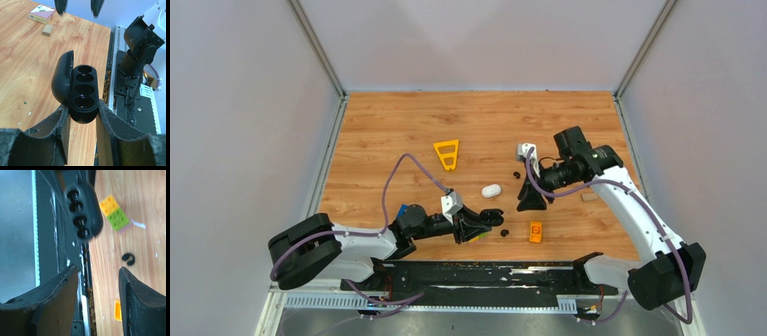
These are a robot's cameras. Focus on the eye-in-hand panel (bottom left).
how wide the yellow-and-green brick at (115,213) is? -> Approx. 0.031 m.
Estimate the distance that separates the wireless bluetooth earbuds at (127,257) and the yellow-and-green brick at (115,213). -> Approx. 0.088 m.
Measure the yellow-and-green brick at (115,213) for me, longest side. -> Approx. 0.068 m.
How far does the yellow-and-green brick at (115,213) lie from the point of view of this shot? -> Approx. 0.319 m.
